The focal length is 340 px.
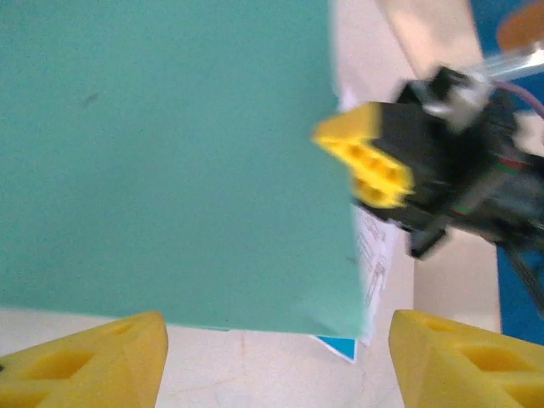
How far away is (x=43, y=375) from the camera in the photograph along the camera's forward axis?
6.7 centimetres

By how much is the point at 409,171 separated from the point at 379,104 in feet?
0.150

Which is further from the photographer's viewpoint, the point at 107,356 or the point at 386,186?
the point at 386,186

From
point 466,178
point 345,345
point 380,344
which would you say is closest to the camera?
point 466,178

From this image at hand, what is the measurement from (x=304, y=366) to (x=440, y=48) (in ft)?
2.250

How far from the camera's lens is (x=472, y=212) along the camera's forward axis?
0.188 meters

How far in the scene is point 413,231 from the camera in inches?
8.52

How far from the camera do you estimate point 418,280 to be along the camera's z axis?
0.689 metres

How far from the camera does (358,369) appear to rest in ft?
1.345

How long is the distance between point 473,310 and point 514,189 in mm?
537

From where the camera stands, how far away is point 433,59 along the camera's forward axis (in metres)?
0.717

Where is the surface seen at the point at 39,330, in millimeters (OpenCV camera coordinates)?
(-118, 64, 167)

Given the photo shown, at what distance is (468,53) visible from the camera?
2.276ft

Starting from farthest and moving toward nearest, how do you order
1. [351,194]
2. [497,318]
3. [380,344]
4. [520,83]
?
[520,83] → [497,318] → [380,344] → [351,194]

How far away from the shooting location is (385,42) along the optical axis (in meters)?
0.610

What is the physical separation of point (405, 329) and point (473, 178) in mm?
114

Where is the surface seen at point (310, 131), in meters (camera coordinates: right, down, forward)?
(0.024, -0.046, 0.212)

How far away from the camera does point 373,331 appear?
45.0cm

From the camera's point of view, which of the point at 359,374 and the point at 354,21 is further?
the point at 354,21

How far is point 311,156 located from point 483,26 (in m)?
0.656

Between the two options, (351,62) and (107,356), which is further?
(351,62)

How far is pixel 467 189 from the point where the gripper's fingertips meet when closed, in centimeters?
13.2

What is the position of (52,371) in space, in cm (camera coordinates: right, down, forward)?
(-4.6, 3.5, 7.0)

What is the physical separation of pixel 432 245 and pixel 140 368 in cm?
18.9

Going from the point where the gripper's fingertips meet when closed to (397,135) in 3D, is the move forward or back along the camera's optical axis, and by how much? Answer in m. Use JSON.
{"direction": "forward", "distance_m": 0.089}

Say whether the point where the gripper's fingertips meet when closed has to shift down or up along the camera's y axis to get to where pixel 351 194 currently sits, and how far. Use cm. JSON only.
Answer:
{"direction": "up", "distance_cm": 4.1}

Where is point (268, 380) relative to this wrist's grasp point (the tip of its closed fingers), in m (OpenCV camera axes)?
(-0.005, 0.118, 0.195)
